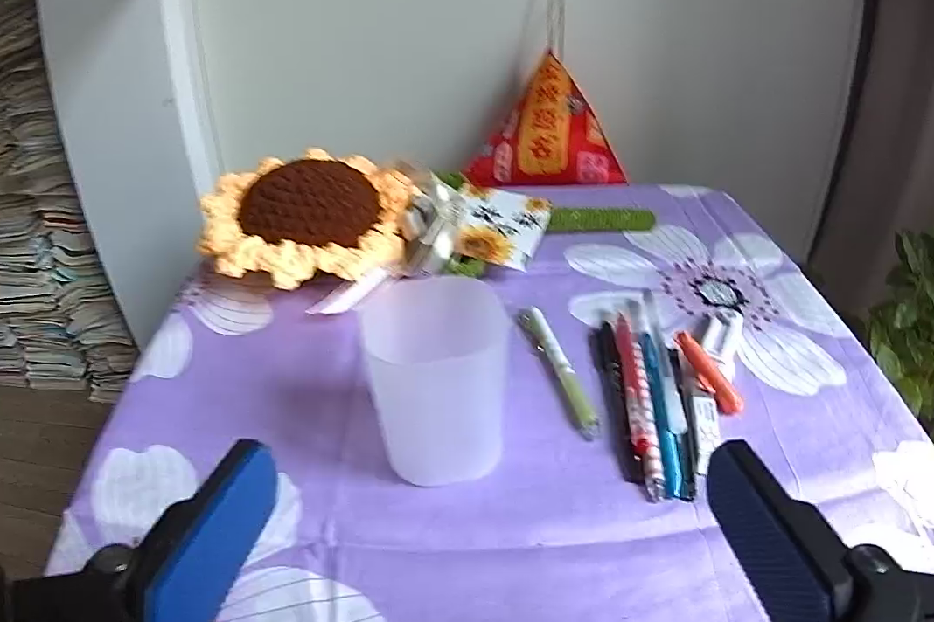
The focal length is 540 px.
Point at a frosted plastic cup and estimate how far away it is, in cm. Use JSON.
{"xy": [434, 380], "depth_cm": 23.6}
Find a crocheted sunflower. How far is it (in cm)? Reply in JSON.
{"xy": [309, 222], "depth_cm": 41.7}
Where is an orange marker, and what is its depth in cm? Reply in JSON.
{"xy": [711, 373], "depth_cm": 33.4}
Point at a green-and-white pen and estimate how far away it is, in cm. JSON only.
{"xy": [560, 369], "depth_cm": 35.7}
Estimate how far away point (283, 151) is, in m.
0.746
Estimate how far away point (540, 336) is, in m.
0.385
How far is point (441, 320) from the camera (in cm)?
28.8
